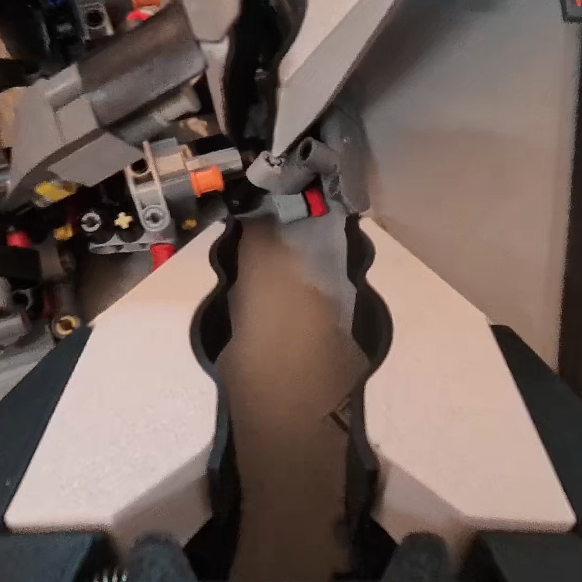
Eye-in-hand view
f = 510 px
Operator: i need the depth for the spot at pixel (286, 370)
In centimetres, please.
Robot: That's 15.4 cm.
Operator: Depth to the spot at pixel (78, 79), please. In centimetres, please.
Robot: The camera is 9.6 cm from the spot at pixel (78, 79).
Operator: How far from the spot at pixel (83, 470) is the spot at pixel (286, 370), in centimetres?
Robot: Roughly 8.9 cm in a straight line.
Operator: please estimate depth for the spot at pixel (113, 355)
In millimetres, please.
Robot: 87 mm, roughly.
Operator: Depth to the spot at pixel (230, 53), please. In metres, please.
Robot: About 0.125 m.
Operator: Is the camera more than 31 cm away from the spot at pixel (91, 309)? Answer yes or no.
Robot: no
